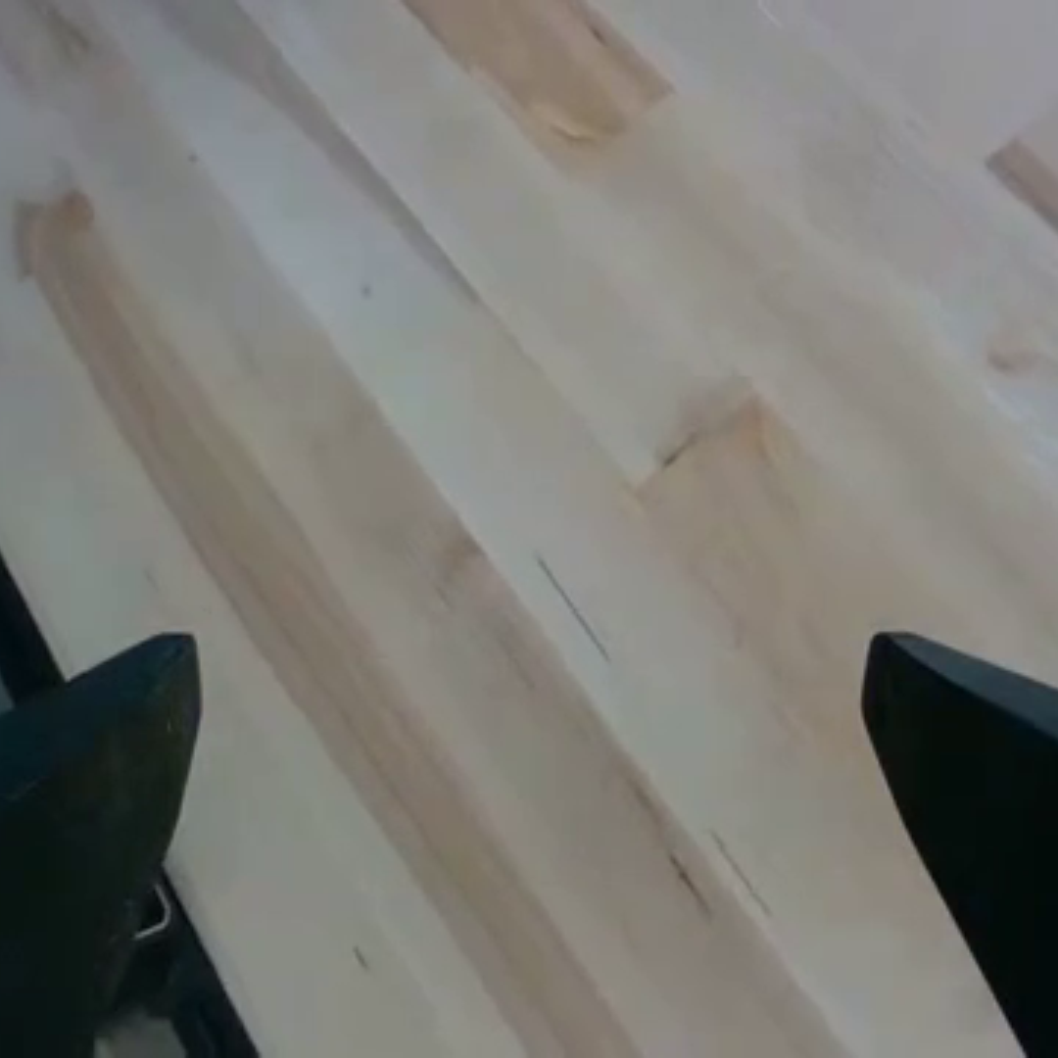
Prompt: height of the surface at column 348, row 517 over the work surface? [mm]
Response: 0

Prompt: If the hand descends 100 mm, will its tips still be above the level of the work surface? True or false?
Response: true

